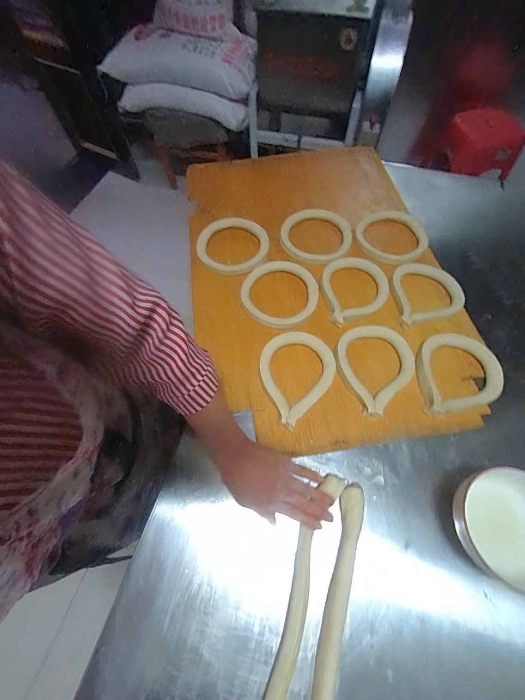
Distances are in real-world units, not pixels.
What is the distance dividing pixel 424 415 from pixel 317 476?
216 mm

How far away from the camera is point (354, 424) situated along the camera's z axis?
0.486 meters

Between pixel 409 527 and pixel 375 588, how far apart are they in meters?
0.095

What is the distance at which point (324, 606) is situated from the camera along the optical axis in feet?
1.272

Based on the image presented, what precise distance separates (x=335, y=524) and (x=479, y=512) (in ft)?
0.629

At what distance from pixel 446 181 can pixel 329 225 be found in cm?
42.6

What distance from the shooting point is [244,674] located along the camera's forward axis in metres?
0.356

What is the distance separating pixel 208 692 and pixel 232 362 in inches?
17.25

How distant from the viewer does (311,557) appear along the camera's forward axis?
41.0 cm

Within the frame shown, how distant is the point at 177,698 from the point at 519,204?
130.3cm

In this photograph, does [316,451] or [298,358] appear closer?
[316,451]

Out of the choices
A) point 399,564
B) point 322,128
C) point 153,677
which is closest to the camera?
point 153,677

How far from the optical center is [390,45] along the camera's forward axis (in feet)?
4.899

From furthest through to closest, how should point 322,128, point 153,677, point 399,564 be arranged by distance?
point 322,128, point 399,564, point 153,677

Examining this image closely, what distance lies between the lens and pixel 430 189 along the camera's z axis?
2.835 ft

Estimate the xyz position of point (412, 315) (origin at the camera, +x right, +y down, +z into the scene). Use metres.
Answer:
(0.292, -0.067, 0.568)

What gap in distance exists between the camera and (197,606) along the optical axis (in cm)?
39.6

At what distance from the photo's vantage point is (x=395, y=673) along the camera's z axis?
369 millimetres

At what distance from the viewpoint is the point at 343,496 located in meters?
0.426

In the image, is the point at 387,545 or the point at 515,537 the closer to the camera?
the point at 515,537

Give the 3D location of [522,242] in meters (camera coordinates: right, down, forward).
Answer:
(0.818, -0.340, 0.917)

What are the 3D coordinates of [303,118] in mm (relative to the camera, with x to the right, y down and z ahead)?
(246, -1395, 1755)
